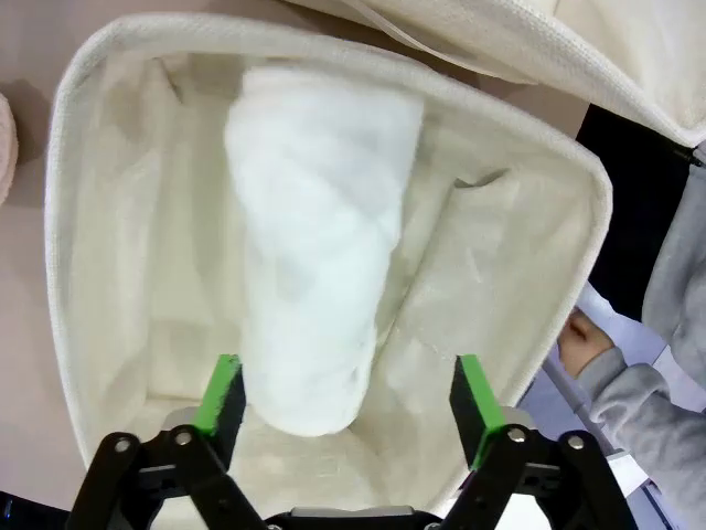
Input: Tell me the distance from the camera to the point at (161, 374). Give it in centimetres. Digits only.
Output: 27.5
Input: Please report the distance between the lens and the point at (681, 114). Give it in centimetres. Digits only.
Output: 12.1
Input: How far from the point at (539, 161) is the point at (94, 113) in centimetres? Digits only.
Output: 19.7
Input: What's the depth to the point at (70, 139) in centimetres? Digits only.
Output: 9.4
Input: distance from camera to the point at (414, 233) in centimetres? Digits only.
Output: 26.2
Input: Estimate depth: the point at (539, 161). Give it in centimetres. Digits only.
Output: 18.4
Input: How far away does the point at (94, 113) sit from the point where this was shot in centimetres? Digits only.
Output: 10.6
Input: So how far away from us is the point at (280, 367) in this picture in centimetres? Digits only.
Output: 20.4
